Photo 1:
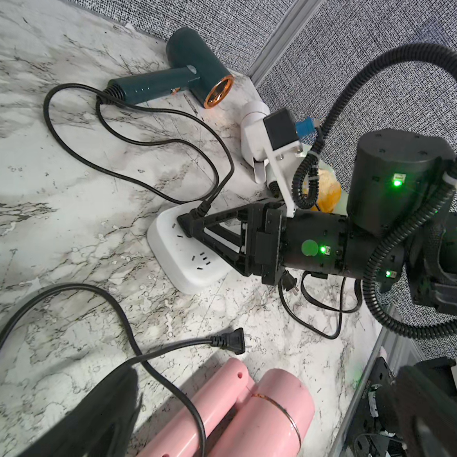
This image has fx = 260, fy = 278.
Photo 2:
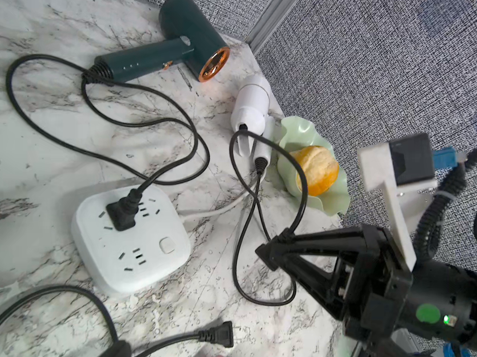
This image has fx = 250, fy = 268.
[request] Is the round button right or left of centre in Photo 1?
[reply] right
